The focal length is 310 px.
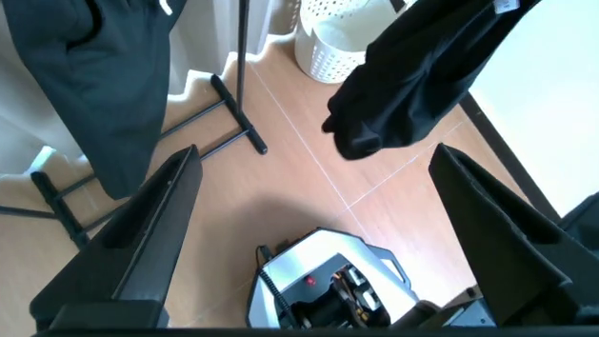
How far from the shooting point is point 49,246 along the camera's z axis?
1.11 meters

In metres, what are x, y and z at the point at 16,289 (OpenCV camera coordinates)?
(-0.978, 0.421, 1.063)

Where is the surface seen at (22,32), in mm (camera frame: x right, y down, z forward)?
(-245, -120, 271)

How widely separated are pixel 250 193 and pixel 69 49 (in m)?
1.00

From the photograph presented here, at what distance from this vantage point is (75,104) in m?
0.37

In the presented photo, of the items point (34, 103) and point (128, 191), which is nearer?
point (128, 191)

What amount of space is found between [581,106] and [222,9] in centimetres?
137.6

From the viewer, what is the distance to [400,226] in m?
1.40

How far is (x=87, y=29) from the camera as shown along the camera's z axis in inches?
13.08

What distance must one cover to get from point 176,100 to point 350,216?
89.5 cm

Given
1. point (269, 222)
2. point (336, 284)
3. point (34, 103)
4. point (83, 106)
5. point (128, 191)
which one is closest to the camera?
point (83, 106)

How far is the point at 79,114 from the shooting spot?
0.38m

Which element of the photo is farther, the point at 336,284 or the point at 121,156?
the point at 336,284

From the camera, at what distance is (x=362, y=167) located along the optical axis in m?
1.42

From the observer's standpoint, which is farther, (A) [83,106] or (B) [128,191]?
(B) [128,191]

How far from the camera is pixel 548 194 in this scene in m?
1.46

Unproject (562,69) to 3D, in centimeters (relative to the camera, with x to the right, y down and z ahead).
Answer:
(99.3, -37.6, 118.3)

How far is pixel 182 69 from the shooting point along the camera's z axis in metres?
1.19

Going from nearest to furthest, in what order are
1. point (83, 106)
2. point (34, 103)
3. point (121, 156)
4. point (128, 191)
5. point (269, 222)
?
1. point (83, 106)
2. point (121, 156)
3. point (128, 191)
4. point (34, 103)
5. point (269, 222)

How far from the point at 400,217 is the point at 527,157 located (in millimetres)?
674

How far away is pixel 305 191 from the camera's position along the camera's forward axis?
4.428ft

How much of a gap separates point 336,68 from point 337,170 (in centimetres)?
43.9

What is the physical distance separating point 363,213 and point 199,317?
0.78 meters
